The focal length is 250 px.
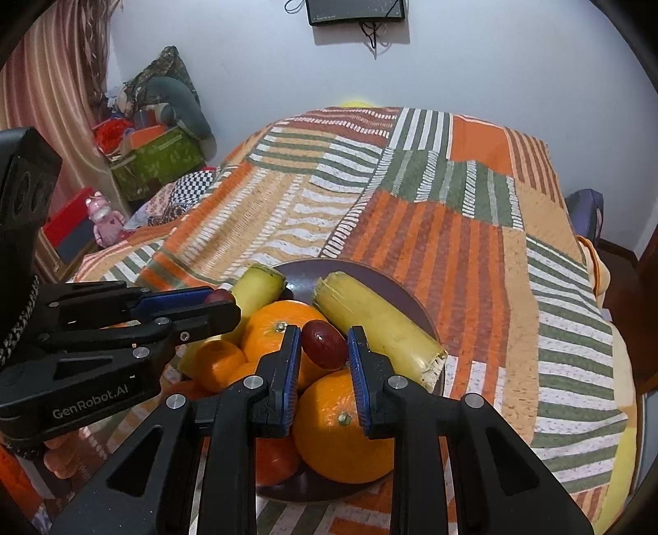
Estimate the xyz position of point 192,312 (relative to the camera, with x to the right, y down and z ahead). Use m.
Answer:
(-0.062, 0.019, 0.111)

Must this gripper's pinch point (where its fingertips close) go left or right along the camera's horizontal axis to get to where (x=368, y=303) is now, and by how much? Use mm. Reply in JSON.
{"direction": "right", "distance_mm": 29}

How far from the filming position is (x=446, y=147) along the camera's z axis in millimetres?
335

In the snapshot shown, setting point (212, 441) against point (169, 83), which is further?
point (169, 83)

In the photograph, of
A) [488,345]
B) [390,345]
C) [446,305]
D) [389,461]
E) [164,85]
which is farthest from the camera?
[164,85]

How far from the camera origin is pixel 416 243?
9.56 inches

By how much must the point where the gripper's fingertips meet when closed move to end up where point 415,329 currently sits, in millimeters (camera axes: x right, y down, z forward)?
(55, -3, 12)

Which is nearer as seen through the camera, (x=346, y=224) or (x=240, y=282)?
(x=240, y=282)

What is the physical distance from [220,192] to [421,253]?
0.263 metres

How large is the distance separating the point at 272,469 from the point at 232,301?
0.309 feet

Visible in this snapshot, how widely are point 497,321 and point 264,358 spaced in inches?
7.24

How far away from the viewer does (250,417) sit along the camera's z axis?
0.212 ft

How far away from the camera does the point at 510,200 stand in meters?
0.267

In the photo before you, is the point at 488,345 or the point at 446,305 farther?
the point at 446,305

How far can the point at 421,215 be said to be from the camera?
261 mm

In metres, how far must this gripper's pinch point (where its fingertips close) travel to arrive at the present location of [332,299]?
0.047

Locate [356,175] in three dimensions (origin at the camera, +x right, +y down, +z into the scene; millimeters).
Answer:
(49, -135, 335)

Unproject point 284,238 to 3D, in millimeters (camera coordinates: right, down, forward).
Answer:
(-40, -38, 275)

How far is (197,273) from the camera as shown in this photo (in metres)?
0.274

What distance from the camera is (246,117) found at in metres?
1.159

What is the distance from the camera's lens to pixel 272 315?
15.8 centimetres

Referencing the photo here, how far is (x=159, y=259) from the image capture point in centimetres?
24.6

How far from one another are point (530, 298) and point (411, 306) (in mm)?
130

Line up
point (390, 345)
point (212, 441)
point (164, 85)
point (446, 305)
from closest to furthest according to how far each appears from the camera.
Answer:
point (212, 441)
point (390, 345)
point (446, 305)
point (164, 85)

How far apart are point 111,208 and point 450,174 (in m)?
0.996

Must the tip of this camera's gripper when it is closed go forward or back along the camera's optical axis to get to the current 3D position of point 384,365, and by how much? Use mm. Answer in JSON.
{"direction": "back", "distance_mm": 42}

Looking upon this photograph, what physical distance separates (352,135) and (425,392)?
0.399 m
